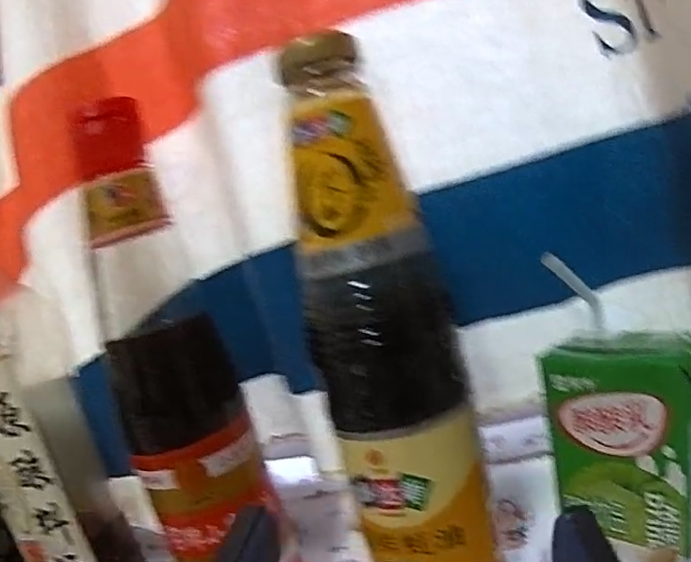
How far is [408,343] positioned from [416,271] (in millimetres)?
25

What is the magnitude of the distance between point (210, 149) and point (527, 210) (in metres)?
0.141

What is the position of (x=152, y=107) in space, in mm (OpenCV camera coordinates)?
(-99, -90, 277)

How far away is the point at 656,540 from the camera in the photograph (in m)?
0.186

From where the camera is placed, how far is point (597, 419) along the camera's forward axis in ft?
0.664

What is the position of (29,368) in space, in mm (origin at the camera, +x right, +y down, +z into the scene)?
(-158, 37, 256)

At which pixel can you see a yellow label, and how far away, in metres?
(422,516), 0.202 metres

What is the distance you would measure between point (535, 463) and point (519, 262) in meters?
0.129

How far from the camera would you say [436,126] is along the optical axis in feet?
0.750

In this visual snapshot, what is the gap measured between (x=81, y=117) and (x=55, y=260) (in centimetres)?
7.5

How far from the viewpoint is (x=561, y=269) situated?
0.216 metres

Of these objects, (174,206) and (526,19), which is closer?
(526,19)

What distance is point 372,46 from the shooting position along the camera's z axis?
0.222 meters

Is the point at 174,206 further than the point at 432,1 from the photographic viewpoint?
Yes

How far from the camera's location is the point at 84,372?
0.908 feet

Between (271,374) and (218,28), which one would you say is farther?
(271,374)

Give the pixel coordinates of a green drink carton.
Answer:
(629, 438)

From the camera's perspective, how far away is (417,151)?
0.231m

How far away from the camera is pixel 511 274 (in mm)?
239
